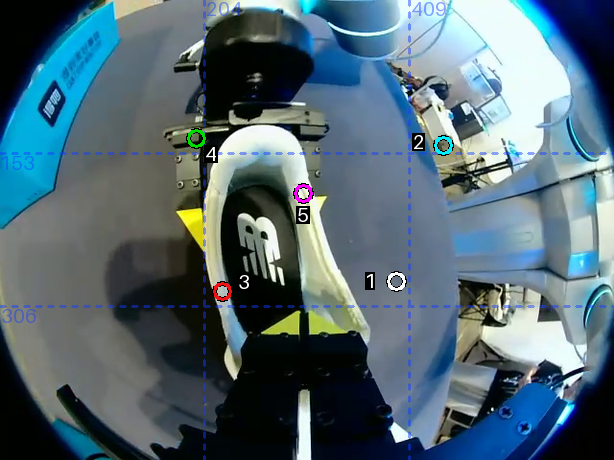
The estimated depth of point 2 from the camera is 175.4 centimetres.
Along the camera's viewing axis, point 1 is 25.2 centimetres out.
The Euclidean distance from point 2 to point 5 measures 248.3 centimetres.
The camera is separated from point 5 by 11.7 centimetres.
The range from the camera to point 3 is 10.5 centimetres.
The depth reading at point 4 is 12.2 centimetres.
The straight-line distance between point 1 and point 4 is 27.7 centimetres.
